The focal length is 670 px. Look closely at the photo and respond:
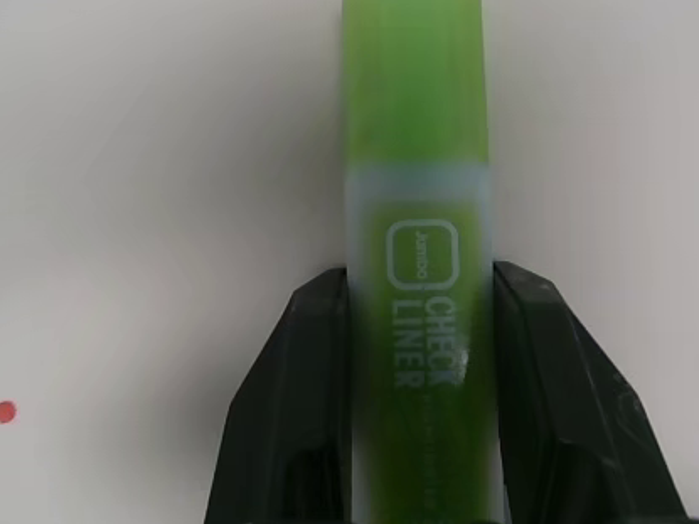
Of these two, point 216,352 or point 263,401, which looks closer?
point 263,401

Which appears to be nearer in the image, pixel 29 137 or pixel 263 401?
pixel 263 401

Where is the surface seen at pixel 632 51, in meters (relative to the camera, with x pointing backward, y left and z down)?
(-0.121, -0.052, -0.039)

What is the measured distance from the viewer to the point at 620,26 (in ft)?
0.39

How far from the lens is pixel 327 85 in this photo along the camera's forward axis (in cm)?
12.4

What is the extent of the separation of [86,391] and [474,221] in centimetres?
7.6

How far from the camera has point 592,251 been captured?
0.392ft

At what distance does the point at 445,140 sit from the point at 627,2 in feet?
0.15

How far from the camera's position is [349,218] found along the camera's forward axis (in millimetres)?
111

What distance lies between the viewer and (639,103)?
0.12m

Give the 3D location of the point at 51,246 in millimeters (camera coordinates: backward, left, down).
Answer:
(-125, 55, -3)

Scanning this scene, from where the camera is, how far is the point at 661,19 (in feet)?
0.39

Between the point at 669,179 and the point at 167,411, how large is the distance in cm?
10.1

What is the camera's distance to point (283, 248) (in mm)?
121

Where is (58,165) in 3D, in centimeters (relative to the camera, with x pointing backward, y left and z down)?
(-12.6, 5.5, -1.8)

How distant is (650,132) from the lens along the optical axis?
0.12 meters

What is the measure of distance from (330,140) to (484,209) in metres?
0.03

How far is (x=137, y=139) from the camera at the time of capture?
4.94 inches

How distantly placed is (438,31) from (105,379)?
0.09 meters

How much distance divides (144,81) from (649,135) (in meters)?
0.10
